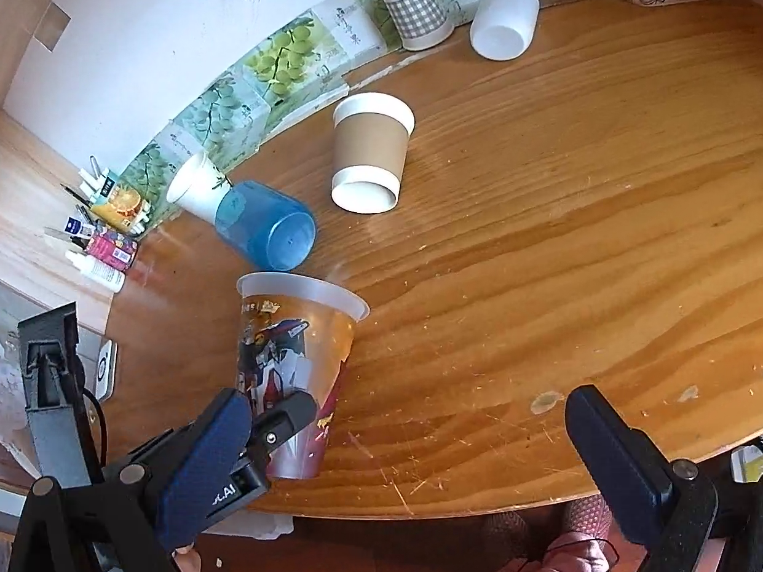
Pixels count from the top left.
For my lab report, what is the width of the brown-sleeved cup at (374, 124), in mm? 56mm
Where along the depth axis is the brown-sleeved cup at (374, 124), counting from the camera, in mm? 278mm
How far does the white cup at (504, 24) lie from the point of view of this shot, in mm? 286mm
